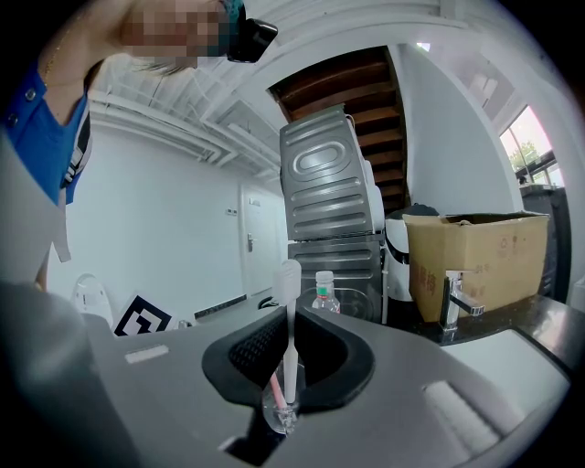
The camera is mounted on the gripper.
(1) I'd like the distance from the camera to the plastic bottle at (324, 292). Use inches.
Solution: about 11.6 inches
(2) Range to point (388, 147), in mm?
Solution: about 1339 millimetres
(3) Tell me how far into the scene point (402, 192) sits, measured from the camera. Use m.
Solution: about 1.699 metres
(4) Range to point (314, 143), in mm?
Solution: about 729 millimetres
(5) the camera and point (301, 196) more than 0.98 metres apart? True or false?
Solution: false
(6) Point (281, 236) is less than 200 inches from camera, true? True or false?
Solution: true
